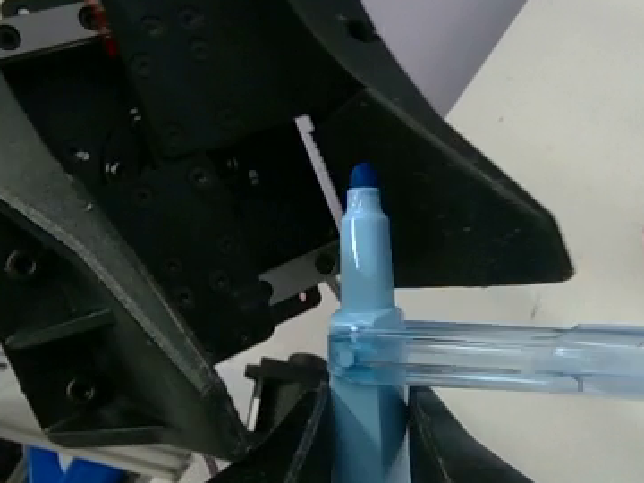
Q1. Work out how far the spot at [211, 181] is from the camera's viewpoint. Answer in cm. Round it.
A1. The depth is 18 cm.

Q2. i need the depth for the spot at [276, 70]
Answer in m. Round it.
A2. I'd estimate 0.19 m.

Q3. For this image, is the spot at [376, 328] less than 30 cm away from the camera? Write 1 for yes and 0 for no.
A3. 1

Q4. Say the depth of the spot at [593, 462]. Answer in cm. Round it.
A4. 44 cm from the camera.

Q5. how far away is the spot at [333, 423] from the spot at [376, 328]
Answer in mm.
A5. They're about 21 mm apart.

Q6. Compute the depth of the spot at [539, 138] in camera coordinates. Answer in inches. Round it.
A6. 24 in or so.

